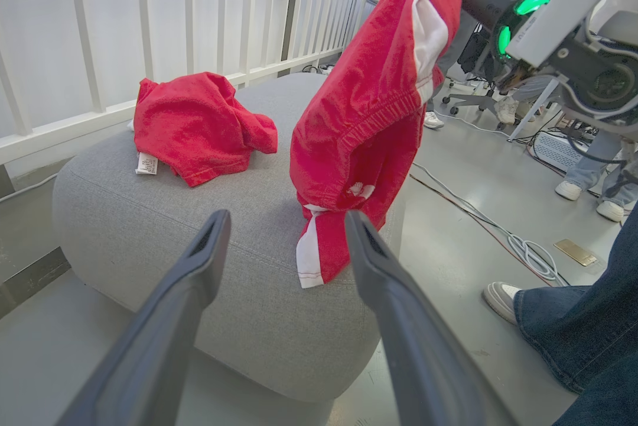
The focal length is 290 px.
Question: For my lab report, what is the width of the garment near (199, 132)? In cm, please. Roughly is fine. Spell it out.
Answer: twenty centimetres

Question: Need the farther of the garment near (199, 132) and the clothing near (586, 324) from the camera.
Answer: the clothing

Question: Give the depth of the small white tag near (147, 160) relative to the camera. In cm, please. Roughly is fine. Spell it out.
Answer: forty-one centimetres

